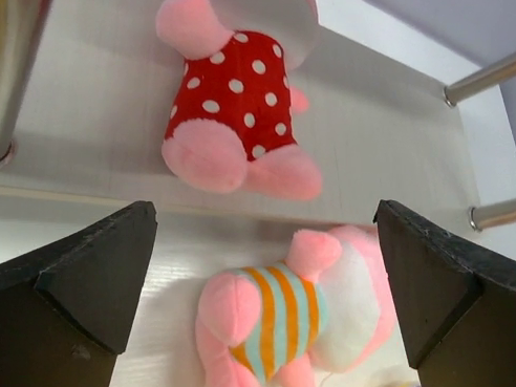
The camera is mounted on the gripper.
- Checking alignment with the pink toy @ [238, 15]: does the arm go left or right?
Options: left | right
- left
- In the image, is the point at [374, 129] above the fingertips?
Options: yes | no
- yes
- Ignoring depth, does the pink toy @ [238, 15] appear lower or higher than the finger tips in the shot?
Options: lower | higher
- higher
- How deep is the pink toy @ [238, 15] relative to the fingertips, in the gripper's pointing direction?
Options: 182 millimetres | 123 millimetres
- 123 millimetres
